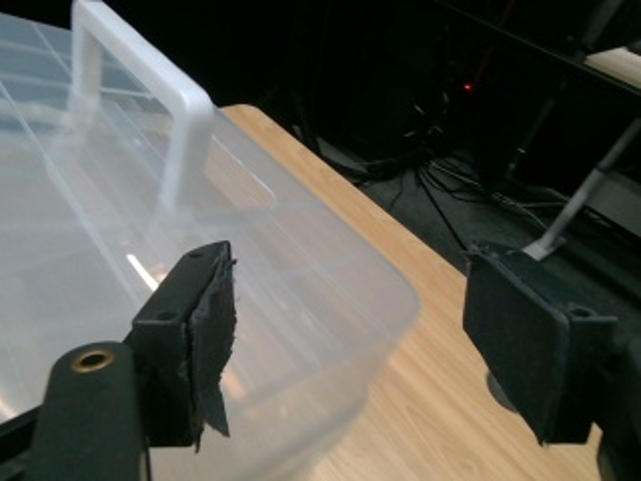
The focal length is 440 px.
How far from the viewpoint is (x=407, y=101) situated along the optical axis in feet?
5.289

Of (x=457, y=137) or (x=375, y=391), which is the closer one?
(x=375, y=391)

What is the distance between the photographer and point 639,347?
0.211ft

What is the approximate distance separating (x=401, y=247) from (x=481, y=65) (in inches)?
65.75

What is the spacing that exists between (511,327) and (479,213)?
1.810 meters

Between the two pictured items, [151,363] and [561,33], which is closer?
[151,363]

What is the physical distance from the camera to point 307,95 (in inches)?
62.29

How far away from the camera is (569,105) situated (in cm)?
171.8

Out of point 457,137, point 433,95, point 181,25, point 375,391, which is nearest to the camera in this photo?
point 375,391

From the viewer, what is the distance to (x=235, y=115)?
26.27 inches

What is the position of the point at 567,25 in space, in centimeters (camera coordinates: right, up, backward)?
(79.5, 69.3, -140.2)

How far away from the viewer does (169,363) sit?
0.068m

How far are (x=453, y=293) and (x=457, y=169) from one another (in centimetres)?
163.5

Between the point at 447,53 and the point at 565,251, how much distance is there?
2.895 feet

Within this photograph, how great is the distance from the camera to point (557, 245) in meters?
1.658

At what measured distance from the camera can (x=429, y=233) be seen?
63.71 inches

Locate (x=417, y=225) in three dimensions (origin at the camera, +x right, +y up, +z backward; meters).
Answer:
(0.362, 0.056, -1.637)
